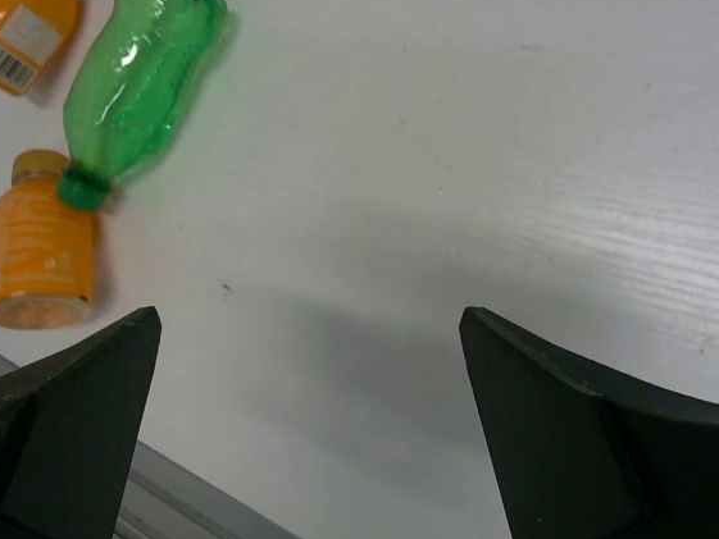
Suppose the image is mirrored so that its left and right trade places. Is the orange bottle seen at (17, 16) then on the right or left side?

right

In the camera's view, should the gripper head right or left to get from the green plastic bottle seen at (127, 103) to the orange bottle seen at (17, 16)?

left

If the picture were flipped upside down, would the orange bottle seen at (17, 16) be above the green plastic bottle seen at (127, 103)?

no

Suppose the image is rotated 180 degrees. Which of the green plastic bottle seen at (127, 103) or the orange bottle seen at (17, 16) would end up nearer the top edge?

the green plastic bottle

